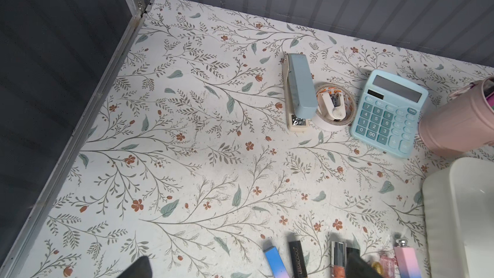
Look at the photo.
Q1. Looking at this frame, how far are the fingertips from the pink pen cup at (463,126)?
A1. 449 mm

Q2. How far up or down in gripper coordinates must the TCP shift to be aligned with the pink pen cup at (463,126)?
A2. 23 mm down

